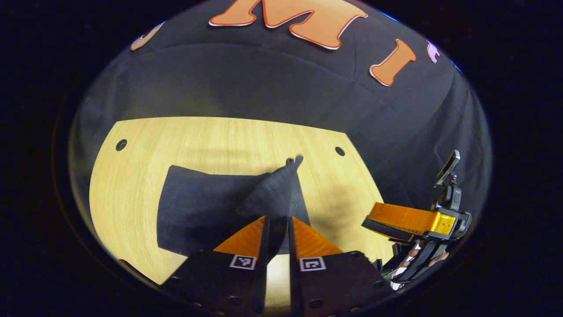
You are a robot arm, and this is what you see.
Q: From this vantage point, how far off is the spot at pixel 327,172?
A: Maybe 0.466 m.
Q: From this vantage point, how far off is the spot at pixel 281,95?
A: Maybe 0.396 m.
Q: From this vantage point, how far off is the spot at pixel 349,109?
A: Maybe 0.507 m.
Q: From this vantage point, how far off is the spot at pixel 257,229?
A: Maybe 0.112 m.
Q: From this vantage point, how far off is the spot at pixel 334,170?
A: Maybe 0.491 m.
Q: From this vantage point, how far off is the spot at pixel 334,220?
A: Maybe 0.343 m.
